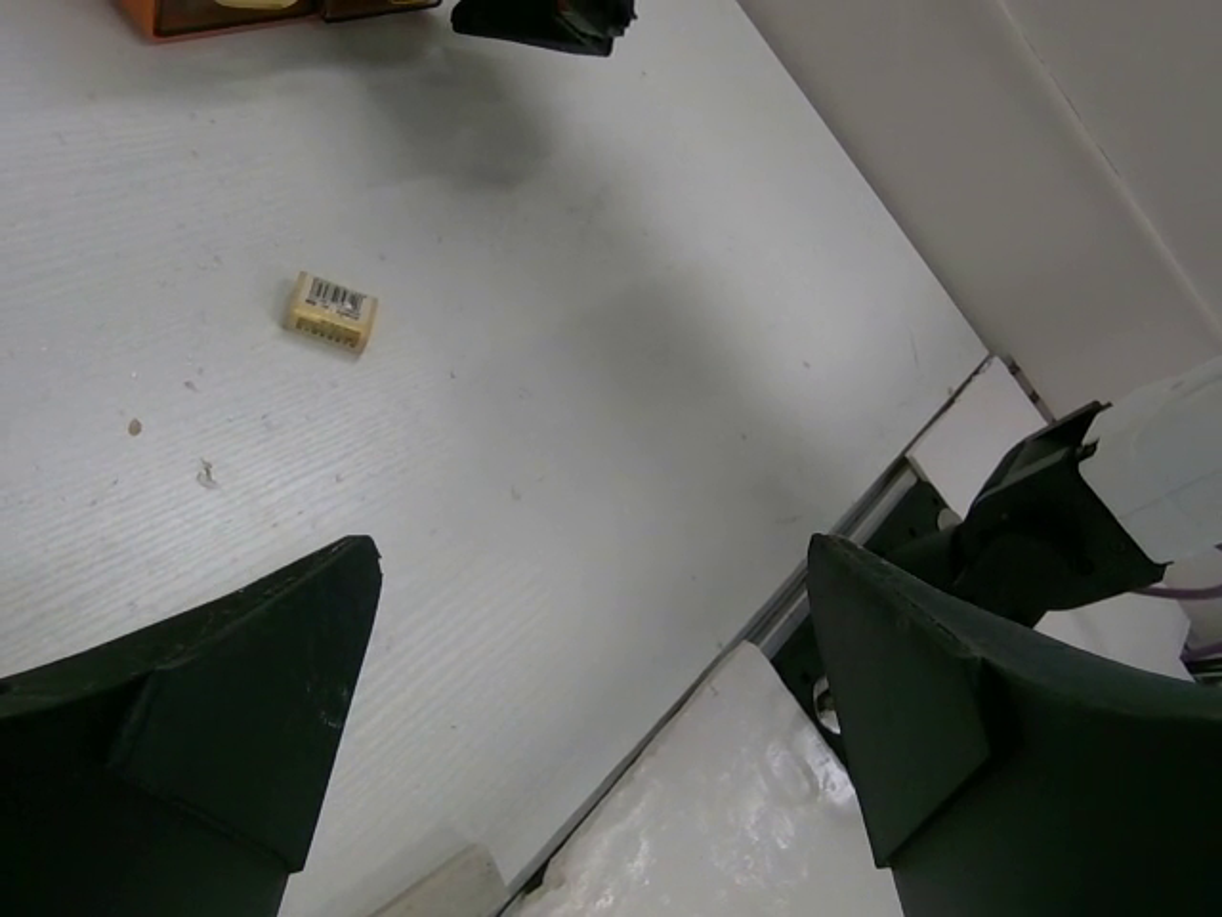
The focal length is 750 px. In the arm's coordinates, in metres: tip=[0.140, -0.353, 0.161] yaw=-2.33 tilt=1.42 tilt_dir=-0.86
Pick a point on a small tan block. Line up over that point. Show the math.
Small tan block: pixel (331, 312)
Going straight down, the gripper lands at: (378, 692)
Error right in the image ≈ -0.044 m
Error up in the image ≈ 0.141 m
Image right, in the arm's axes = (cos(yaw), sin(yaw)) = (cos(-2.33), sin(-2.33)) = (-0.688, -0.725)
Image up, in the arm's axes = (-sin(yaw), cos(yaw)) = (0.725, -0.688)
Move = error right · image right + error up · image up = -0.044 · (-0.688, -0.725) + 0.141 · (0.725, -0.688) = (0.132, -0.065) m
Goal = tip + move = (0.140, -0.353) + (0.132, -0.065) = (0.272, -0.418) m
Length of the move = √(0.132² + (-0.065)²) = 0.147 m
Already lined up (within 0.02 m)? 0.147 ≥ 0.02, so no
